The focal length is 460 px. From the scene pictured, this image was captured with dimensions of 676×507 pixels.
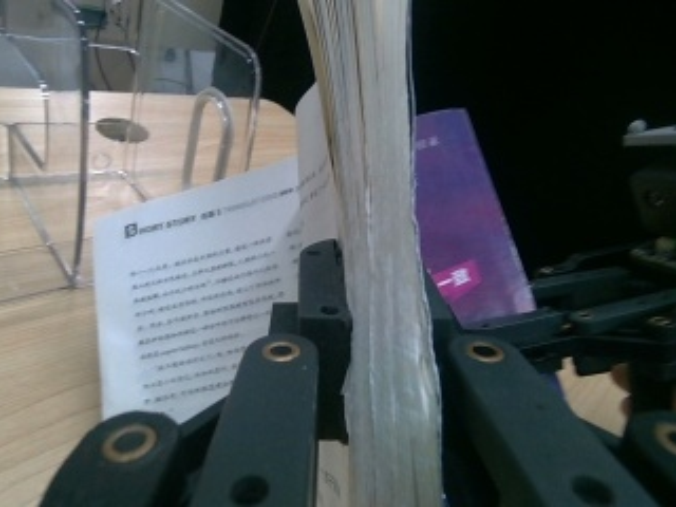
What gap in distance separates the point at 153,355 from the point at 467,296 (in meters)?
0.131

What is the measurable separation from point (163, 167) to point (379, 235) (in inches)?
10.79

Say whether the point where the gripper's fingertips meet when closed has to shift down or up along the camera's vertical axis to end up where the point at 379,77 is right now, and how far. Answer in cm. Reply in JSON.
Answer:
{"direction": "up", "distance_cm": 3.8}

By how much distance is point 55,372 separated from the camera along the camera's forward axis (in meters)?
0.210

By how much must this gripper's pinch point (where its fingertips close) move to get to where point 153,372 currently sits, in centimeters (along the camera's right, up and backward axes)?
(-7.9, -4.2, -7.2)

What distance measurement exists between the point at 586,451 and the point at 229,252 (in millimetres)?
156

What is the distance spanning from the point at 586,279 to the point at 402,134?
165mm

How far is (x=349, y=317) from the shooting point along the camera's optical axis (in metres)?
0.082

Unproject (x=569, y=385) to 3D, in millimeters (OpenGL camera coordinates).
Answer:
(173, -99, -354)

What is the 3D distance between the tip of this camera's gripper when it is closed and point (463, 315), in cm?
8.6

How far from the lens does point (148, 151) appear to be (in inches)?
12.74

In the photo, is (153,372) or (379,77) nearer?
(379,77)

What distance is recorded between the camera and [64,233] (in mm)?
281

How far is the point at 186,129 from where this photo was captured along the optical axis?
0.284 metres

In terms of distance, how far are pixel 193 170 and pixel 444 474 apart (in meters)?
0.258

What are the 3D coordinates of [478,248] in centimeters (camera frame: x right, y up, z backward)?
(5.5, 0.2, -18.6)

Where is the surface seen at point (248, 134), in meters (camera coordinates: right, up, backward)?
(-0.049, 0.065, -0.249)

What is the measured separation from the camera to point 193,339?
18.6 cm

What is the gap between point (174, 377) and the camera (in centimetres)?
18.5

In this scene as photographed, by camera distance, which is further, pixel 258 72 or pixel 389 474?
pixel 258 72

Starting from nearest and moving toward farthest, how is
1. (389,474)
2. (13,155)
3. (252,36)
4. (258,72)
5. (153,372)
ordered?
(389,474)
(153,372)
(258,72)
(13,155)
(252,36)

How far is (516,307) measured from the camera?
0.184 m

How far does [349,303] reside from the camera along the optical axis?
0.084m

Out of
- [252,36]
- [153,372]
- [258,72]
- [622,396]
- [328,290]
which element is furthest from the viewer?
[252,36]

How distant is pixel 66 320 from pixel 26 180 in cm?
10.6

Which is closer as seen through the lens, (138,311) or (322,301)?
(322,301)

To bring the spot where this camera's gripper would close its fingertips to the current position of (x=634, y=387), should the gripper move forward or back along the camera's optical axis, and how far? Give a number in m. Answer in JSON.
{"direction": "forward", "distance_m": 0.086}
